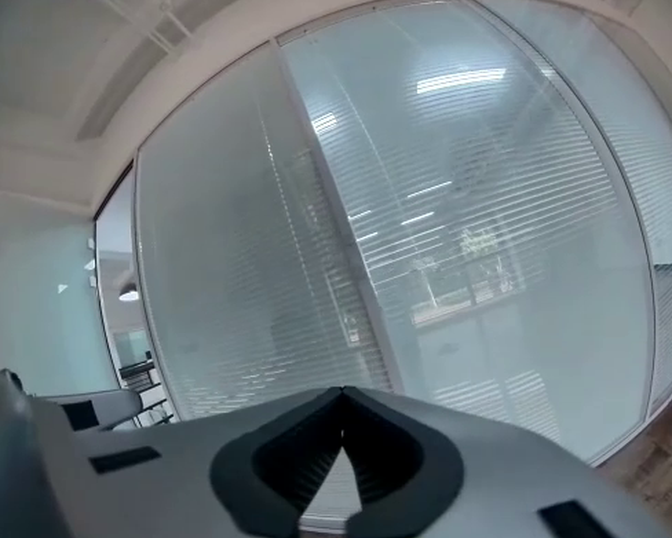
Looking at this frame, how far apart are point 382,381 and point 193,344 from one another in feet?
2.68

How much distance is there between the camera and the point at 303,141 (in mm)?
710

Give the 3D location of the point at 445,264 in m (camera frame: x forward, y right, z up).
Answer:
(0.569, 0.321, 0.016)

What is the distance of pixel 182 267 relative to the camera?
832 mm

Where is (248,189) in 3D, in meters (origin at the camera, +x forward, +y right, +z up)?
(0.758, -0.337, 0.313)

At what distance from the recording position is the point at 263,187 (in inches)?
29.12

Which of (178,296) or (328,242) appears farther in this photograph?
(178,296)

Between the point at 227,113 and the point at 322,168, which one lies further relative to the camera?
the point at 227,113

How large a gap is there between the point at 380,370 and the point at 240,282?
1.925 ft

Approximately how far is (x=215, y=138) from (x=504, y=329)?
1.38m

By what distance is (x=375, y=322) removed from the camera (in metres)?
0.61

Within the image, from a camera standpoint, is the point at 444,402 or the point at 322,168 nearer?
the point at 444,402

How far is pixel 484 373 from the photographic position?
512mm

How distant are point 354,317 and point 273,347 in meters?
0.32

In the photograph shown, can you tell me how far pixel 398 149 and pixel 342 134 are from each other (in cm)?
20.6

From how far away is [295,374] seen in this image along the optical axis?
0.67 meters

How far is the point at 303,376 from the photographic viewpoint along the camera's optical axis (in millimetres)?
659

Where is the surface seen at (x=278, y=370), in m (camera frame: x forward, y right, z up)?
(0.683, -0.208, -0.365)

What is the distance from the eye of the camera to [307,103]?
28.36 inches

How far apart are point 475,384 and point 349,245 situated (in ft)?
1.96

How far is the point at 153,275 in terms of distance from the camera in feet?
2.93
